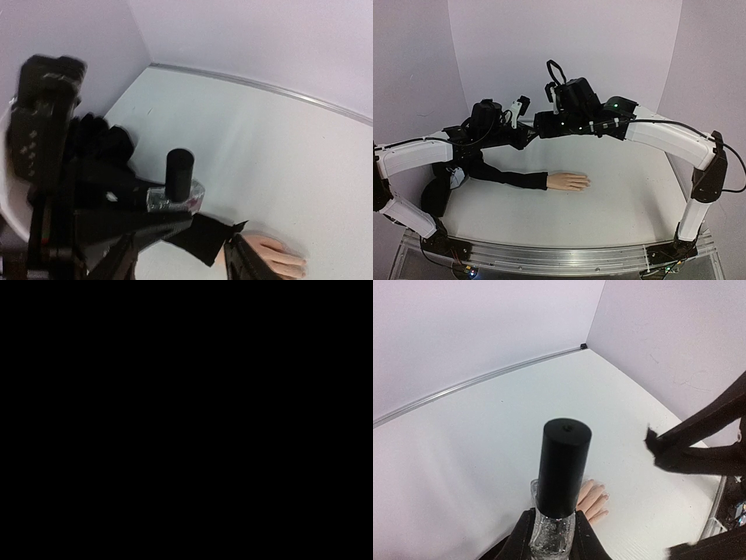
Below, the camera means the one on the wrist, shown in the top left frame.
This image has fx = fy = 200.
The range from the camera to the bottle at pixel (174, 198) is 122mm.
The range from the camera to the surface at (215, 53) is 586mm.
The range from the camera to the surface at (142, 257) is 367mm.
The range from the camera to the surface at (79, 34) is 475mm.
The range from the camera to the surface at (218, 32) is 513mm.
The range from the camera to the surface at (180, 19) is 537mm.
